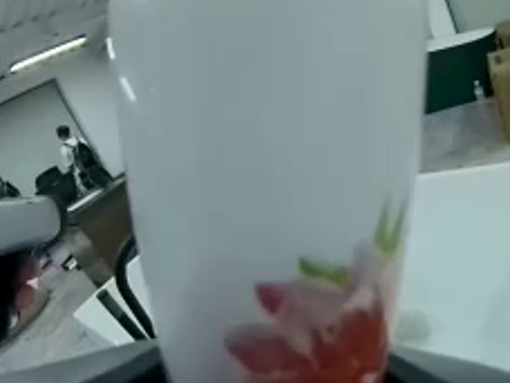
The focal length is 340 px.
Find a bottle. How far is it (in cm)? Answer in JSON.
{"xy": [269, 43], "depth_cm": 5.9}
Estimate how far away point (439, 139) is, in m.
2.442
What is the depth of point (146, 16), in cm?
6.2
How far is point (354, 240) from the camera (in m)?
0.068
